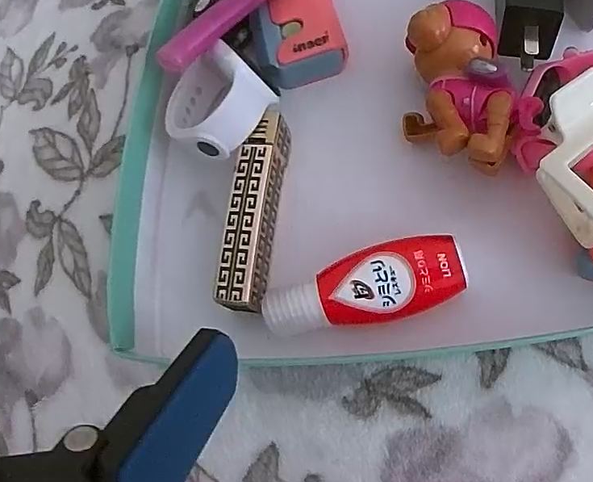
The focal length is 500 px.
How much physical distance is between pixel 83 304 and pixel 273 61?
0.146 m

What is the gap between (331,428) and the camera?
182mm

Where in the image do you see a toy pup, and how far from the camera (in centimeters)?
[462, 88], 17.3 centimeters

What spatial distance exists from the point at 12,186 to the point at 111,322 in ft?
0.466

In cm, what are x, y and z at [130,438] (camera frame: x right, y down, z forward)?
(-3.1, 3.4, 7.9)

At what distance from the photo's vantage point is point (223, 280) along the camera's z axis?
18.8 centimetres

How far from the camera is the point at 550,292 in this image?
17.3cm

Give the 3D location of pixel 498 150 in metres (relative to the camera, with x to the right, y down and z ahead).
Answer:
(0.069, -0.031, 0.159)

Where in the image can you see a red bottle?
(390, 282)

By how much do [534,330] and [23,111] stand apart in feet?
1.033

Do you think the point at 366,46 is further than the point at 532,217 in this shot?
Yes

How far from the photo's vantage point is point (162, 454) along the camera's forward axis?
0.277 feet

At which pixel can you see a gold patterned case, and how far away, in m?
(252, 217), 0.191 m

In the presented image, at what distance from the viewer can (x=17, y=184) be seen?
26.4 centimetres

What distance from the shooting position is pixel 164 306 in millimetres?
214

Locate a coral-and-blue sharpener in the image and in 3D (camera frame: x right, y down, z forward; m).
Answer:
(309,31), at (0.002, -0.093, 0.211)

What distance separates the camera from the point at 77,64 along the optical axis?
11.11 inches

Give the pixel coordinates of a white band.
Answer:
[212, 104]

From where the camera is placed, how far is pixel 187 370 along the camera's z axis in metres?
0.098

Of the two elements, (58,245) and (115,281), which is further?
(58,245)

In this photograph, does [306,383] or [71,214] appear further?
[71,214]

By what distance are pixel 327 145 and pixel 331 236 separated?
42 millimetres

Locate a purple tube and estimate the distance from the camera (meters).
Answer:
(228,15), 0.207 meters
